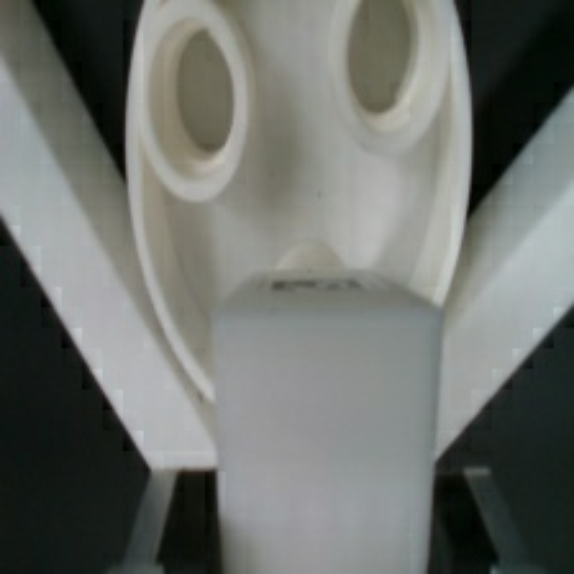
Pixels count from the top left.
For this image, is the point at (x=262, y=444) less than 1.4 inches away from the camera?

Nope

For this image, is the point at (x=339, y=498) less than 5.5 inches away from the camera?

Yep

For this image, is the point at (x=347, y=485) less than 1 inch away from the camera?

Nope

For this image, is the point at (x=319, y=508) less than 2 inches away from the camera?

Nope

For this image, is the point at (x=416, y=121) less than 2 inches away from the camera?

Nope

